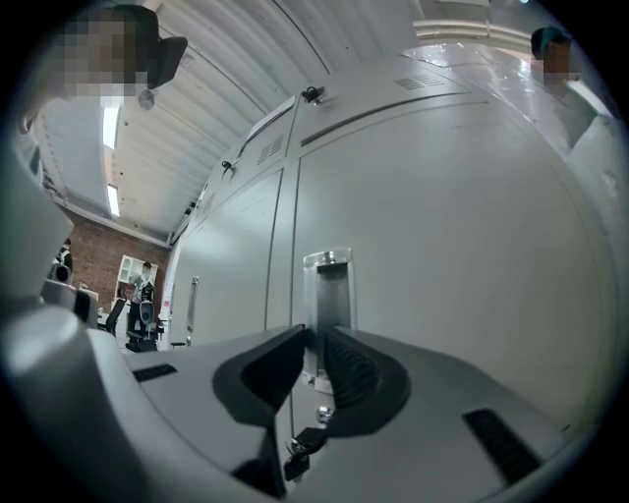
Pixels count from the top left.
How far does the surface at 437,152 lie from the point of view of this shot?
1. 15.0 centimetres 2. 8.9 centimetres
2
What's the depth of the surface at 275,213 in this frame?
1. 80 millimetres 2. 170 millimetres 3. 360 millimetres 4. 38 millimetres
2
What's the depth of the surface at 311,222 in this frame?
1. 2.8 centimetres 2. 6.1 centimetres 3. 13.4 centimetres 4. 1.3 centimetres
3
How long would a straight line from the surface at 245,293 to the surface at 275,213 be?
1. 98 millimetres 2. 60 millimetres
1
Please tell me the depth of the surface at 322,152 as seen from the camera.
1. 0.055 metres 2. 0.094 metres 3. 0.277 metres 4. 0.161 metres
4
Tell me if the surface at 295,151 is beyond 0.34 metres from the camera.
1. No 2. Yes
1
